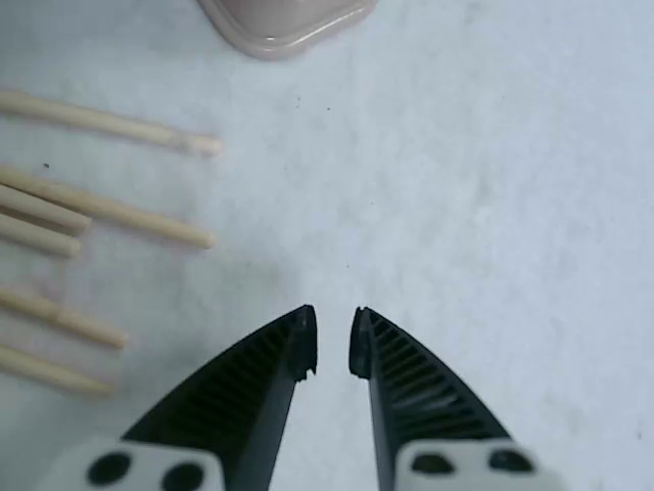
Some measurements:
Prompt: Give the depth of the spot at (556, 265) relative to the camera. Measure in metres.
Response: 0.257

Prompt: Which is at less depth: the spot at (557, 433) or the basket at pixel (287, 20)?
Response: basket at pixel (287, 20)

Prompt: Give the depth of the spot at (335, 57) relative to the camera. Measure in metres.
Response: 0.225

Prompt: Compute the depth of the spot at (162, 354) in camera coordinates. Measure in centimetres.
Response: 19.0

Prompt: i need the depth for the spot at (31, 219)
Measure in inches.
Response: 7.2

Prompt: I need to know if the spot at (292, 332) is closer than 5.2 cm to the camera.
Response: no

